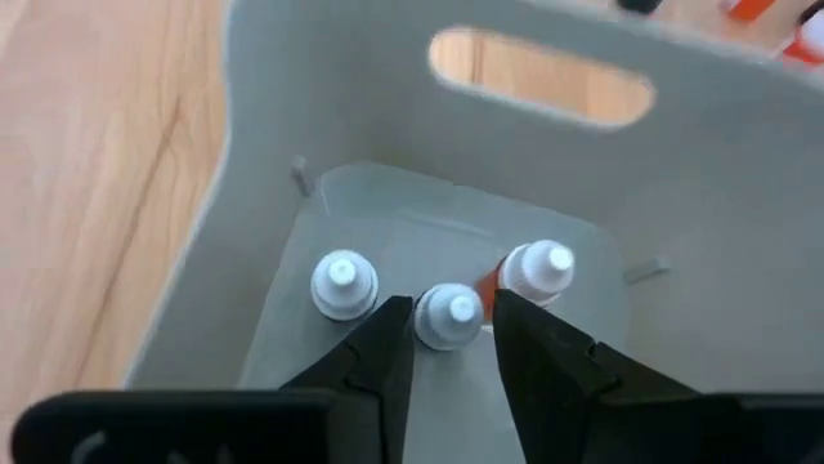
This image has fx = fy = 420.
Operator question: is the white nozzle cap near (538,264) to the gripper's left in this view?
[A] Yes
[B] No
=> [B]
